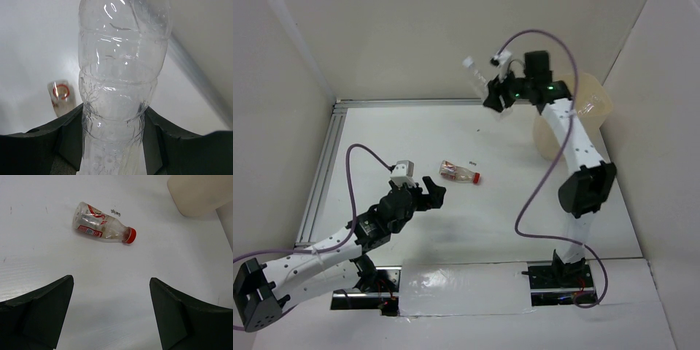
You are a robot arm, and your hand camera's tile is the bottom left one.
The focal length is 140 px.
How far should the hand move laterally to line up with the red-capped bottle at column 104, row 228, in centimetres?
2.3 centimetres to the left
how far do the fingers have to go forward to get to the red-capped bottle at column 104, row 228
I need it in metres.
0.174 metres
